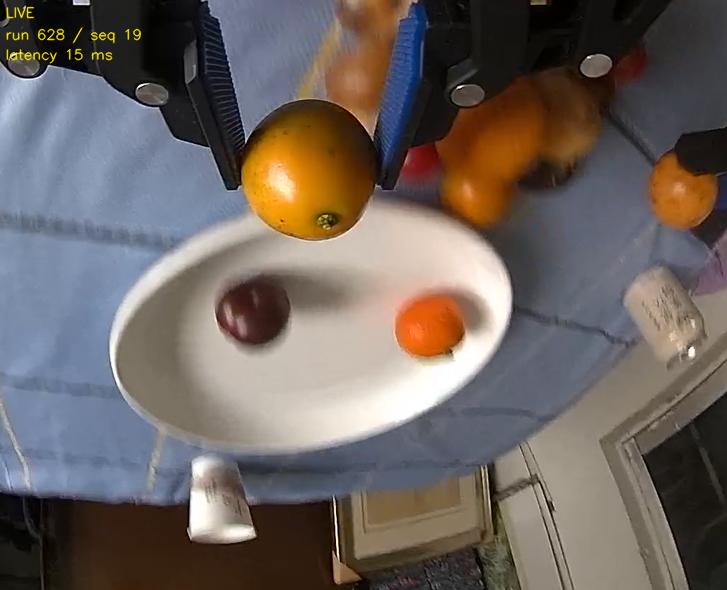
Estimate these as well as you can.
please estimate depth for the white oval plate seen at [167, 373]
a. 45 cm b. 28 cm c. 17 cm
b
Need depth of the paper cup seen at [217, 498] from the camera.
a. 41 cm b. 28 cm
a
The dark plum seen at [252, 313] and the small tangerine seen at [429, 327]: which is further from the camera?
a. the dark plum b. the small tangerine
b
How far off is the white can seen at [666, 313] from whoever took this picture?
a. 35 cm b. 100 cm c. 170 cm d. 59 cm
a
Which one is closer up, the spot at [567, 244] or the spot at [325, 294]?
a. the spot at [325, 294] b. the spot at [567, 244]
a
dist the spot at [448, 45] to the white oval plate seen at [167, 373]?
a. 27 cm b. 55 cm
a
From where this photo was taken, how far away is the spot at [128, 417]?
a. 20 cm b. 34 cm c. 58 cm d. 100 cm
b
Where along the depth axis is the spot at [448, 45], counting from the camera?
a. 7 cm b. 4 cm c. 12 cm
a
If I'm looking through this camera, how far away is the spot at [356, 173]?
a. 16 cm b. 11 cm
b
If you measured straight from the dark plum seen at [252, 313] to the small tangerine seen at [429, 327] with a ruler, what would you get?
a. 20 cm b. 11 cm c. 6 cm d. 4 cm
b
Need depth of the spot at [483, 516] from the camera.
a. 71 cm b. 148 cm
b
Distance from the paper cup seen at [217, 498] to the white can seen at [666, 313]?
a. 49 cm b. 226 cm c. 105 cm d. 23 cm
a
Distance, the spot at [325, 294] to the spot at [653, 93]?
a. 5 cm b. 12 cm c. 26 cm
c
